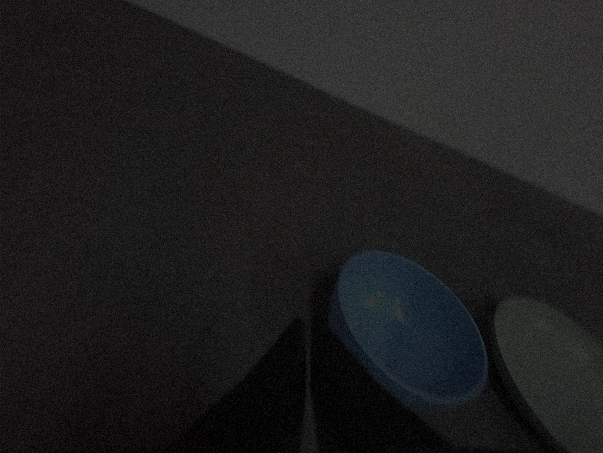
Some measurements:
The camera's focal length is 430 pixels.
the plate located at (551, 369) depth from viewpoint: 46 cm
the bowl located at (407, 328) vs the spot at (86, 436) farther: the bowl located at (407, 328)
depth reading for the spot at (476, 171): 80 cm
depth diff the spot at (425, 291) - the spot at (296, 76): -32 cm
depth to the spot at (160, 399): 26 cm
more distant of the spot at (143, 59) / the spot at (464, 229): the spot at (464, 229)
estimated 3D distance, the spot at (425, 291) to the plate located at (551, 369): 20 cm
